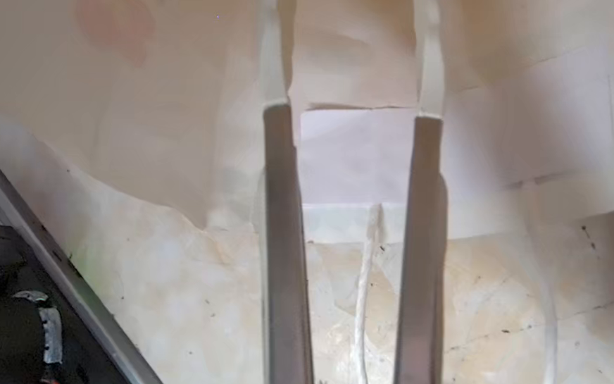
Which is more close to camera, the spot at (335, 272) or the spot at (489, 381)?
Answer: spot at (489, 381)
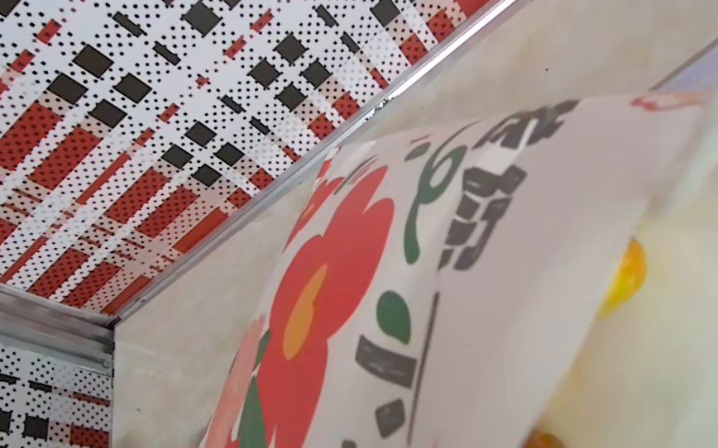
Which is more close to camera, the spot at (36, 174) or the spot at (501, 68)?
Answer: spot at (501, 68)
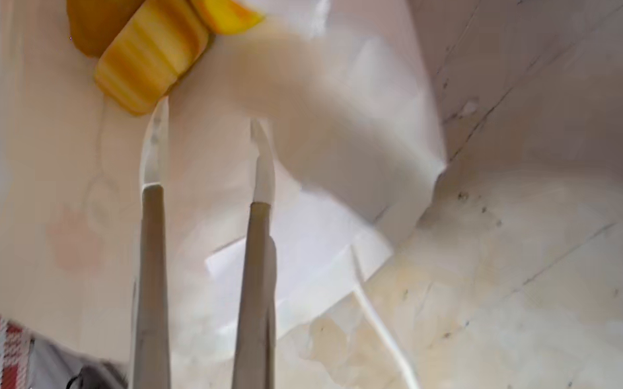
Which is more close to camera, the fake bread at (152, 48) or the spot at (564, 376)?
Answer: spot at (564, 376)
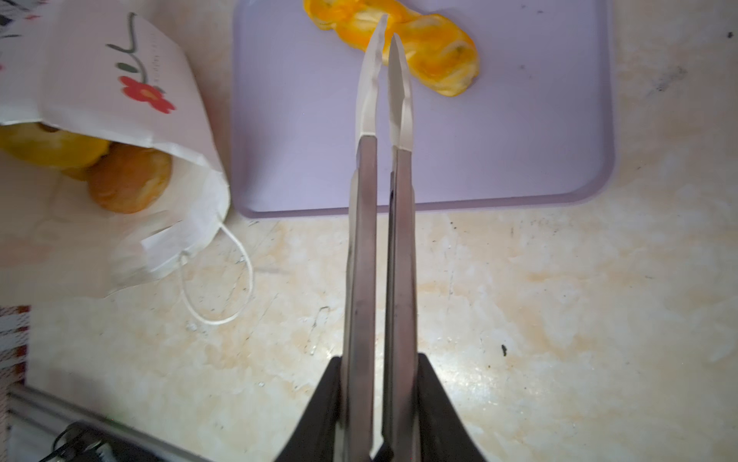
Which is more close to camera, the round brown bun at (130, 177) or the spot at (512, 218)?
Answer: spot at (512, 218)
